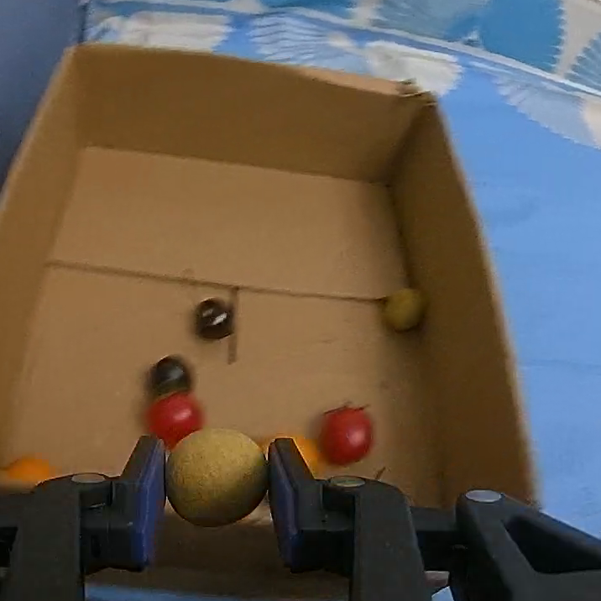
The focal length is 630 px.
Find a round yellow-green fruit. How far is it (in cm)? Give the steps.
Location: (216, 469)
Endpoints: (216, 428), (216, 526)
Size in pixels = 526 - 428 = 98 px
Real size ≈ 2.2 cm
Depth = focal length * real size / size in pixels = 630 * 2.2 / 98 = 14.1 cm
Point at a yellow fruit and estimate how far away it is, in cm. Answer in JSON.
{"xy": [402, 310], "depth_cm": 41.9}
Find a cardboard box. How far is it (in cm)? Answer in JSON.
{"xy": [169, 181], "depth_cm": 49.5}
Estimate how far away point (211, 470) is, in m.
0.13
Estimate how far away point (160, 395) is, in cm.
36.7
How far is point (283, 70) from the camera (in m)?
0.44
